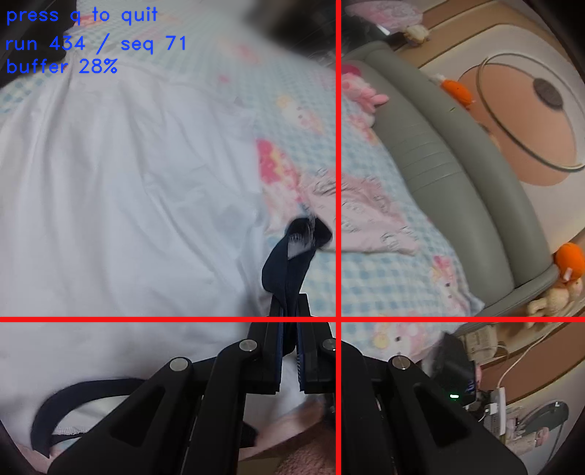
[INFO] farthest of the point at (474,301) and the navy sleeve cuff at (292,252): the point at (474,301)
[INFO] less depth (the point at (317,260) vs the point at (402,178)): the point at (317,260)
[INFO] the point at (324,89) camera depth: 69 centimetres
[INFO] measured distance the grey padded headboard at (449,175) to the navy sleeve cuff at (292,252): 82 centimetres
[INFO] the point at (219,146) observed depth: 28 centimetres
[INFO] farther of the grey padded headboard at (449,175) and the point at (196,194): the grey padded headboard at (449,175)
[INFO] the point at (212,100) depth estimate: 32 centimetres
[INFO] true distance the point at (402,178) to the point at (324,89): 44 centimetres
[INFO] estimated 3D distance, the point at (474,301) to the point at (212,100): 85 centimetres
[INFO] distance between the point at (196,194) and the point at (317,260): 18 centimetres
